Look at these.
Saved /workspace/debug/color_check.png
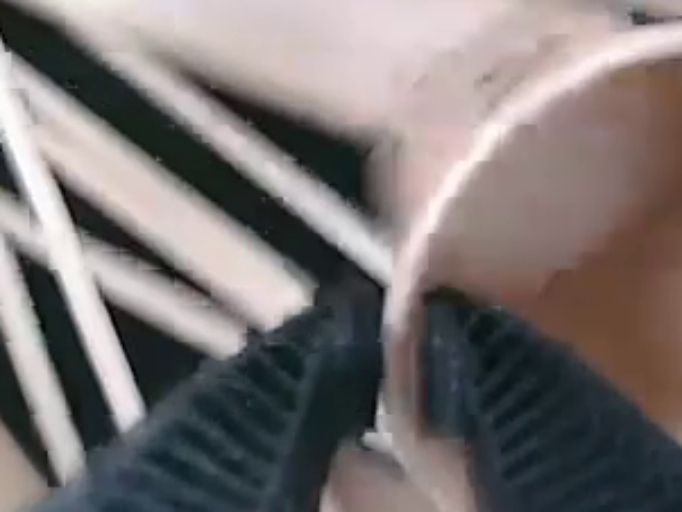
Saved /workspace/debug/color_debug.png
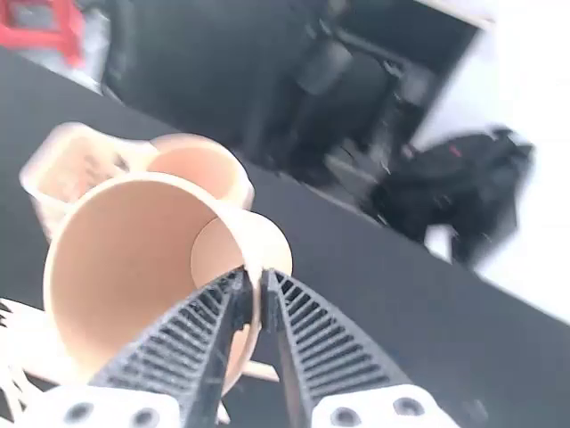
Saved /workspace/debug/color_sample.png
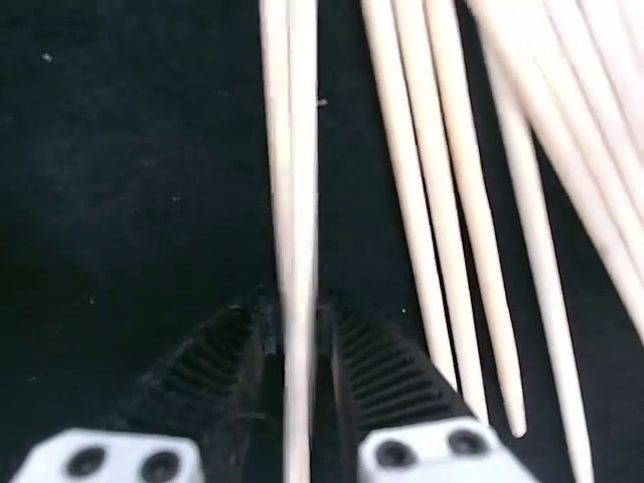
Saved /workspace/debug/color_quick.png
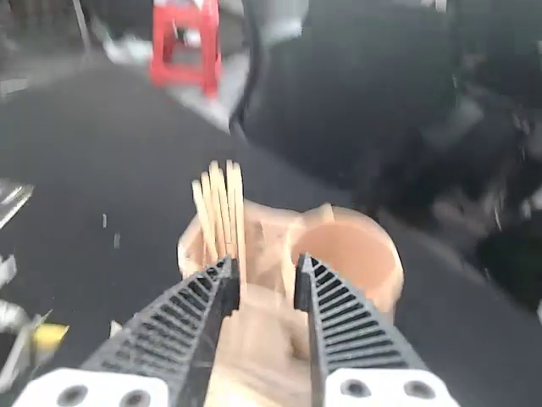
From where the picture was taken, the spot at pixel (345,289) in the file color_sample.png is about 128 millimeters away.
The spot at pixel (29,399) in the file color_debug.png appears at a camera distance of 322 millimeters.
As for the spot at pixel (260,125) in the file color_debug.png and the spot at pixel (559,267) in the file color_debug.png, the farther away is the spot at pixel (559,267) in the file color_debug.png.
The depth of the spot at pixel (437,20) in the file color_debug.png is 985 millimeters.
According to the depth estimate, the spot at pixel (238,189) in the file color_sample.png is 117 millimeters from the camera.
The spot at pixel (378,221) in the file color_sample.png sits 123 millimeters from the camera.
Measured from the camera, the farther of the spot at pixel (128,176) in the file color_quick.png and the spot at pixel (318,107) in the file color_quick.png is the spot at pixel (318,107) in the file color_quick.png.
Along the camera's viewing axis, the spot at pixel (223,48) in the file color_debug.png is 690 millimeters out.
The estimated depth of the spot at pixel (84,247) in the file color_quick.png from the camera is 414 millimeters.
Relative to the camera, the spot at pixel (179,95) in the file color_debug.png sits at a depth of 766 millimeters.
